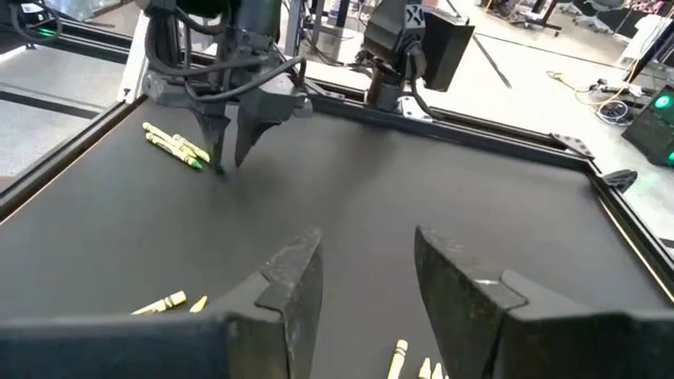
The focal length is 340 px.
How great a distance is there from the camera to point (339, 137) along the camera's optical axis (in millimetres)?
519

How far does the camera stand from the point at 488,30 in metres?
4.181

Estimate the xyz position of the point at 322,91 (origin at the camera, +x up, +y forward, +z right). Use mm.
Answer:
(158, 564, -22)

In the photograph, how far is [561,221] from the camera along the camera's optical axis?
47.0 centimetres

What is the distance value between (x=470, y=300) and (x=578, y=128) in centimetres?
340.4

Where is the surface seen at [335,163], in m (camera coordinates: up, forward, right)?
(0.032, 0.467, -0.001)

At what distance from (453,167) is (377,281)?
0.257 metres

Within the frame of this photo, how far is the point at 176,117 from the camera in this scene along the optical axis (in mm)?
477

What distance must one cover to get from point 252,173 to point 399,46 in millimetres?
269

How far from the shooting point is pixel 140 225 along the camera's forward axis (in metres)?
0.332

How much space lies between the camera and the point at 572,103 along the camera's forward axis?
3184mm

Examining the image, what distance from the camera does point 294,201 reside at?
0.398 metres

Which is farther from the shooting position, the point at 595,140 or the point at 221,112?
the point at 595,140

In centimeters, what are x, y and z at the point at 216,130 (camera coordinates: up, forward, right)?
(6.1, 36.4, -12.7)

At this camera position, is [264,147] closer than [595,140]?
Yes

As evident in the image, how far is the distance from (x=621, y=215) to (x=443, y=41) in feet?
7.332

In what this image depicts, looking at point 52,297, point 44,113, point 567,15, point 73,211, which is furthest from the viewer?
point 567,15

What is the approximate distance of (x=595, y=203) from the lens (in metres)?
0.518

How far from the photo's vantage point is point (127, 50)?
55.7 centimetres

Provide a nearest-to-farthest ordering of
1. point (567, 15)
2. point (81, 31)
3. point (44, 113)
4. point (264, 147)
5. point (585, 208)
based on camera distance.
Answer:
point (264, 147) < point (585, 208) < point (81, 31) < point (44, 113) < point (567, 15)

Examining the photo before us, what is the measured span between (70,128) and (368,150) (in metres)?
1.700

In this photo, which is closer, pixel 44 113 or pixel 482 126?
pixel 482 126

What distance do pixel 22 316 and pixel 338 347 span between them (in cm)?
24.0
